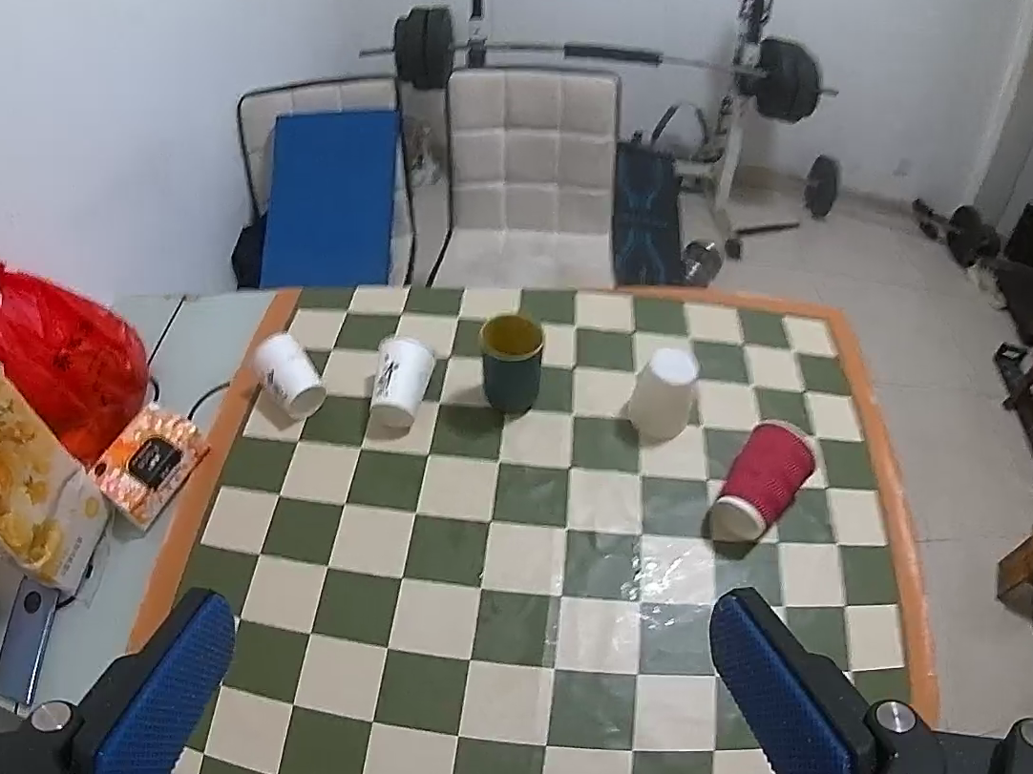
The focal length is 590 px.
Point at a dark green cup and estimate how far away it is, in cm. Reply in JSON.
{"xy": [510, 339], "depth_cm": 65.4}
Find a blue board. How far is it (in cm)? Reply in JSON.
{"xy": [334, 162], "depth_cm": 118.2}
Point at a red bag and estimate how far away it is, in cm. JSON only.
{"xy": [74, 361], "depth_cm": 60.4}
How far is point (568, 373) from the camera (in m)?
0.72
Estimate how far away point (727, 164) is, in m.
1.99
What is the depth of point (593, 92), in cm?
112.5
